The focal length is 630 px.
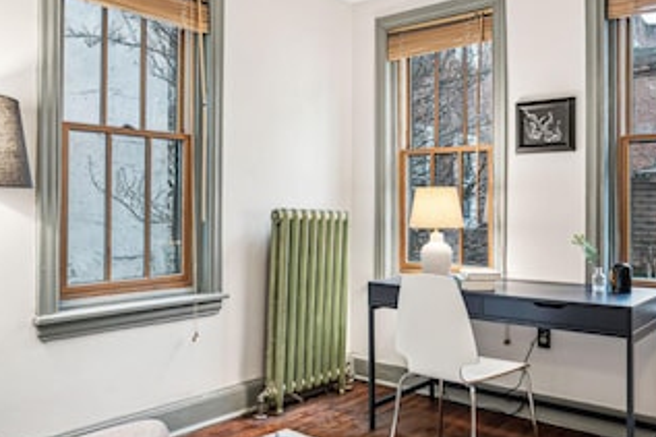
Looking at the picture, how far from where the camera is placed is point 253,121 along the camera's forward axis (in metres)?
3.74

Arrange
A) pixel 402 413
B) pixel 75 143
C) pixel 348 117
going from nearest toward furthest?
pixel 75 143 → pixel 402 413 → pixel 348 117

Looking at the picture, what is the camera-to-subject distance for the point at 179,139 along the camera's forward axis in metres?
3.47

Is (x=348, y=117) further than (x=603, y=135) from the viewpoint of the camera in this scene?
Yes

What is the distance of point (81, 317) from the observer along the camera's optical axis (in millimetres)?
2986

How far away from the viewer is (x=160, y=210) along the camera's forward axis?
344 centimetres

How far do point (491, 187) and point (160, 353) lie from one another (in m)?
2.03

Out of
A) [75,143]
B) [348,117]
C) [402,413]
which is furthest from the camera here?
[348,117]

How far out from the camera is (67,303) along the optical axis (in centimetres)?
303

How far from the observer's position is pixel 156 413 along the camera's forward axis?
10.8ft

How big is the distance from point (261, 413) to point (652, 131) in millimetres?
2607

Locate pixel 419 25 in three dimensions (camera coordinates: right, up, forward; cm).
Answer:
(60, 124, 399)

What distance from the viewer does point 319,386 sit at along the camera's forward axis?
3.97 metres

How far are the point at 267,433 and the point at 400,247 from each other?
1.45m

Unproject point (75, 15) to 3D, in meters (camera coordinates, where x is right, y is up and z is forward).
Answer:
(-1.17, 0.95, 3.05)

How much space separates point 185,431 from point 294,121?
1.88 metres

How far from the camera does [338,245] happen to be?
4.08 metres

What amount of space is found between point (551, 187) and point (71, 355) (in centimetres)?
253

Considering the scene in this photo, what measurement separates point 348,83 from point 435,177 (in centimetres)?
92

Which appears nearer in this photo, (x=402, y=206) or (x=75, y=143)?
(x=75, y=143)

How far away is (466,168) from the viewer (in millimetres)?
3819

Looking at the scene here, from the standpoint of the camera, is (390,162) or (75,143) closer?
(75,143)

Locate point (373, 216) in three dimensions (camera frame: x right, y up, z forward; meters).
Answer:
(0.32, 0.02, 4.19)
